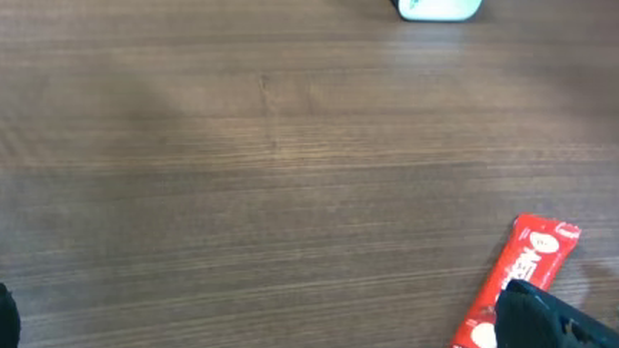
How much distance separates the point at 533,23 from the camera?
1.665 feet

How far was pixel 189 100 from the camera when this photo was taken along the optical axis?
336mm

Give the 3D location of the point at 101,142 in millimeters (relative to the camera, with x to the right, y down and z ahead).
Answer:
(-138, -21, 294)

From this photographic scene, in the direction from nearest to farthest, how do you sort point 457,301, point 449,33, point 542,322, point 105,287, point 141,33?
point 542,322, point 105,287, point 457,301, point 141,33, point 449,33

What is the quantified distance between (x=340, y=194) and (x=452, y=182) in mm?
80

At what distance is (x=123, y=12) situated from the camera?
1.311 feet

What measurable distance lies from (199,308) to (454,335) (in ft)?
0.429

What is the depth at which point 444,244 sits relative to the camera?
29.0 cm

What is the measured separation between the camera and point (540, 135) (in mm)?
379

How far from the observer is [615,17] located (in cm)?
54.8

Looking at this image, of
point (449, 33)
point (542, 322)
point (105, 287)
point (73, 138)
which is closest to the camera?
point (542, 322)

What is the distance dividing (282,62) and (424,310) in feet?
0.742

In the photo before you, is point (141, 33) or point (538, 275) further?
point (141, 33)

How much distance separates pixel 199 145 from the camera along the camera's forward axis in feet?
1.010

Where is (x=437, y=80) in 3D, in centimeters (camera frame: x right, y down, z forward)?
(10.8, -8.0, 40.6)

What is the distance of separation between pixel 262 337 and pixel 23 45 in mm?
300

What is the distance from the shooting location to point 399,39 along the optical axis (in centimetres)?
44.3

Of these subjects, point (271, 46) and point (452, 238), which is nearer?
point (452, 238)

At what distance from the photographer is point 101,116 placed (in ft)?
1.012

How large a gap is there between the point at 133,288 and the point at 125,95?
0.156 meters

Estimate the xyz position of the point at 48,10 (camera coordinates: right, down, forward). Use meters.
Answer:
(-0.234, -0.146, 0.384)

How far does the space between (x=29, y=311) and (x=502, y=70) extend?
0.411m

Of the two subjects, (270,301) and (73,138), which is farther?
(73,138)
